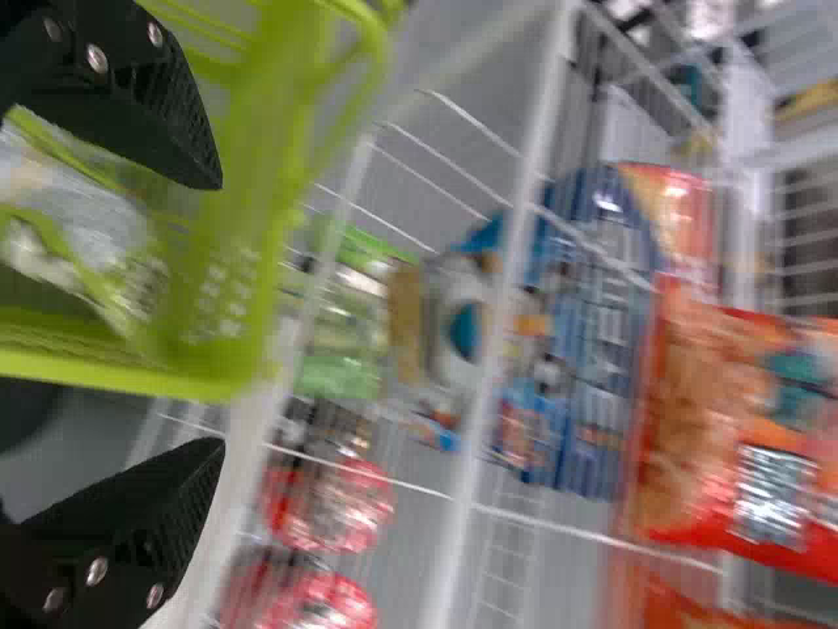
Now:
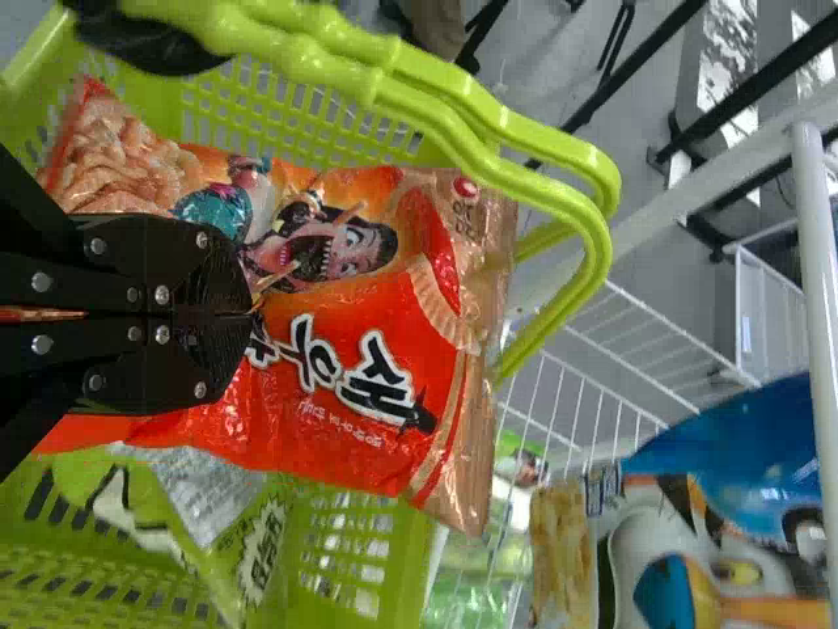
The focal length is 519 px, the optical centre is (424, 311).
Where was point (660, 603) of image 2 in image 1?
[464, 331]
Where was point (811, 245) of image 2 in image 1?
[550, 68]
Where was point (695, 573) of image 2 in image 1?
[487, 310]
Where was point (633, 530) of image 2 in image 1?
[452, 289]
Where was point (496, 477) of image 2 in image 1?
[371, 279]
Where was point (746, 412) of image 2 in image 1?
hidden
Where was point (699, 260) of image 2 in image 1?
[578, 96]
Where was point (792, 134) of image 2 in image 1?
out of view
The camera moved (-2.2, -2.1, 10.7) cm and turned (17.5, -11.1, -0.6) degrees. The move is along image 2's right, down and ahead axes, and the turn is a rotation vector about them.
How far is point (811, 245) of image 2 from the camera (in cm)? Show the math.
Same point in image 1: (550, 68)
Lens distortion: small
Without the rotation = (550, 68) rotated by (-17.5, 11.1, 0.6) degrees = (648, 235)
Shift in x = 648 − 811 = -163 px
Pixels from centre = 648 − 424 = 224 px
Depth = (focal length × move right − pixels from centre × move ahead) / shift = (519 × (-2.2) − 224 × 10.7) / (-163) = (-1141.8 − 2396.8) / (-163) = -3538.6 / (-163) = 21.7 cm
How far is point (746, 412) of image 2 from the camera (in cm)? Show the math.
Same point in image 1: hidden, so can't triangulate
Estimated depth ≈ 33.0 cm
